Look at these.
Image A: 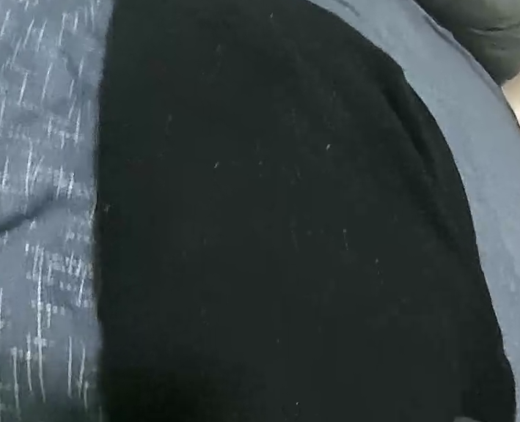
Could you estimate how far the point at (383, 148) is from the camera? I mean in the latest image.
7.9 inches
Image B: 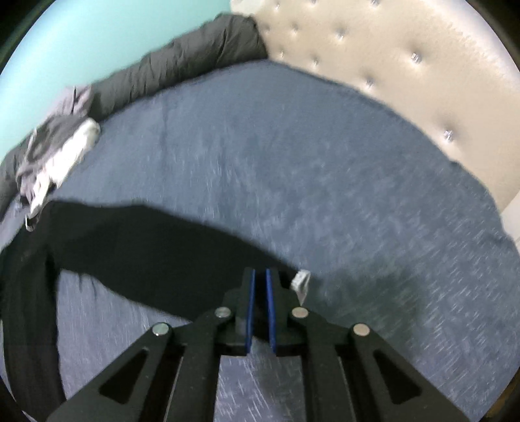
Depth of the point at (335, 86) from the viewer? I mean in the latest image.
14.4 inches
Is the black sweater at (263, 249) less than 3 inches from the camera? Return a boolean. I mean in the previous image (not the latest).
False
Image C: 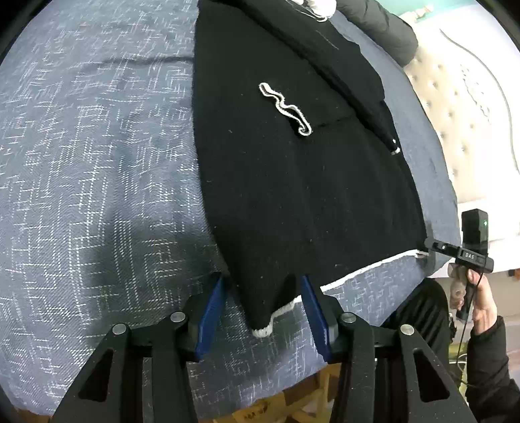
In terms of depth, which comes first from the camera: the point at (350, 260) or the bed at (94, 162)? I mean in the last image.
The bed at (94, 162)
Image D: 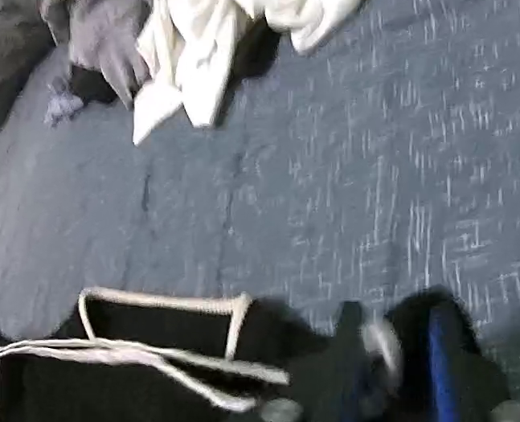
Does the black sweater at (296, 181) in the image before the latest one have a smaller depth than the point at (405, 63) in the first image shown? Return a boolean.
True
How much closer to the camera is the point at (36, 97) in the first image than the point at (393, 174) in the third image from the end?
3.1 inches
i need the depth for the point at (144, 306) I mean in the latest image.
12.0 inches
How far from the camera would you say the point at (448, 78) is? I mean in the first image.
25.4 inches
